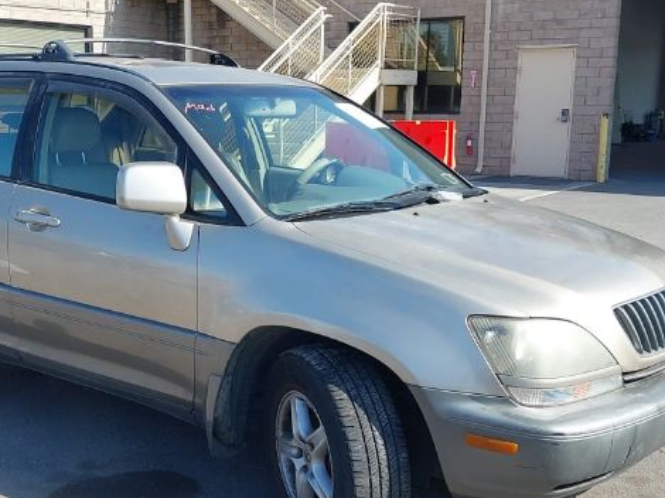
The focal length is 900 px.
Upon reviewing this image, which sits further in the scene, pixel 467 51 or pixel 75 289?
pixel 467 51

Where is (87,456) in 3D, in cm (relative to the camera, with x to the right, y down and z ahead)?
(-121, 102, 434)

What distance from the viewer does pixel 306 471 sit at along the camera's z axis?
11.3 ft

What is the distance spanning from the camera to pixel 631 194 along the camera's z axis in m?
15.6

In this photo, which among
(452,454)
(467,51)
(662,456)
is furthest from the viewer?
(467,51)

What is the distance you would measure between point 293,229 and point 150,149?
2.88 feet

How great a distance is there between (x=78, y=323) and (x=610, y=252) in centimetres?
231

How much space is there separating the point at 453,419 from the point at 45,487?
202 centimetres

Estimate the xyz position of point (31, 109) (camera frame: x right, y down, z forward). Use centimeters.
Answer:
(-148, -69, 437)

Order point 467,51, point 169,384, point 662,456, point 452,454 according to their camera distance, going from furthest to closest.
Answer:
point 467,51
point 662,456
point 169,384
point 452,454

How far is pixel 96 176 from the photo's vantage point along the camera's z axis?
406 centimetres

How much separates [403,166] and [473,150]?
14823mm

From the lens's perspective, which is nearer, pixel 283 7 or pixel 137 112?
pixel 137 112

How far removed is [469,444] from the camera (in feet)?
9.97

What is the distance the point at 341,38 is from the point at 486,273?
17.6m

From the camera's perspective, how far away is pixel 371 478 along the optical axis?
10.4 ft

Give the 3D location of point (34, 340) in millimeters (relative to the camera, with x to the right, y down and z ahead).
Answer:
(-1437, 440, 4243)

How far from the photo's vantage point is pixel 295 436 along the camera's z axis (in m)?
3.48

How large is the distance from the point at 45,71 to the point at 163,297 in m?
1.48

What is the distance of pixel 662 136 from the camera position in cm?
3447

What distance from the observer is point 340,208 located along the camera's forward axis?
12.5ft

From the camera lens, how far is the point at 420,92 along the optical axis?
19.7m

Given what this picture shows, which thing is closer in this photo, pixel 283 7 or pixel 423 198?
pixel 423 198
